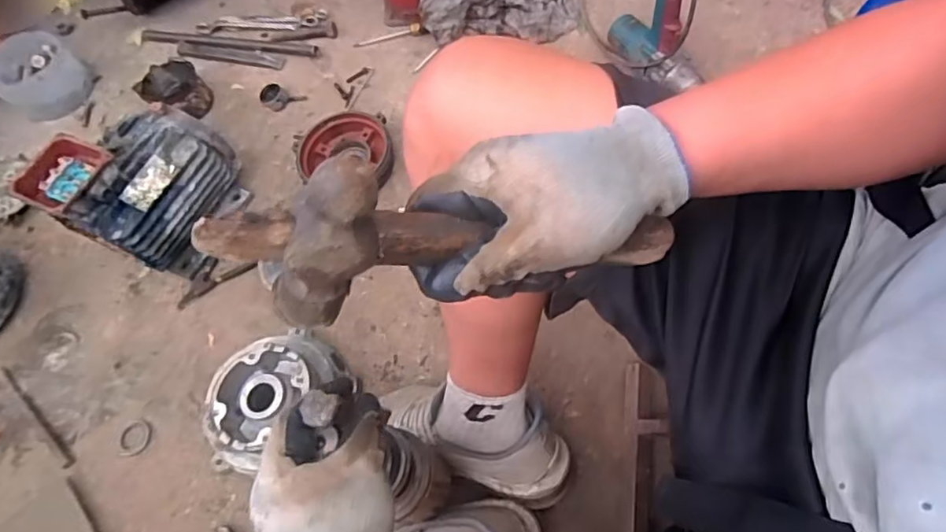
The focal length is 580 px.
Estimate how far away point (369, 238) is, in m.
0.315
